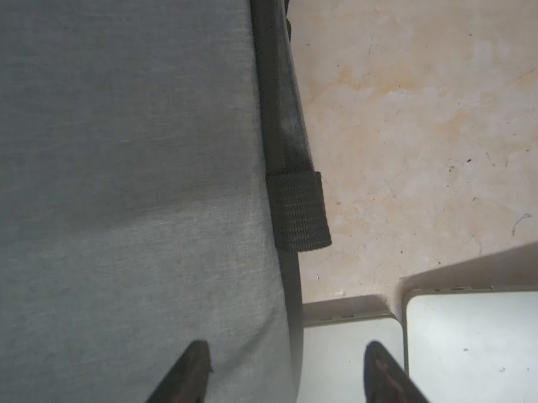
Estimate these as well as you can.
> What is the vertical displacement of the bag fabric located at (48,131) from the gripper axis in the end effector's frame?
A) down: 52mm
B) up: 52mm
B)
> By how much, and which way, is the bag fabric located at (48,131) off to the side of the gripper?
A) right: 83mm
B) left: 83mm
B)
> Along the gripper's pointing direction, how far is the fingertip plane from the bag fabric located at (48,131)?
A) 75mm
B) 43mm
B)
